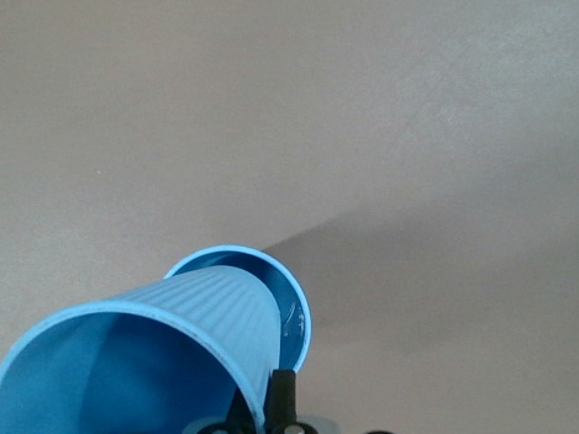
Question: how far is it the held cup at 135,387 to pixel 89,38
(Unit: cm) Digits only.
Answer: 27.3

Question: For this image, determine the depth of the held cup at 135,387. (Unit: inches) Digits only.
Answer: 7.6

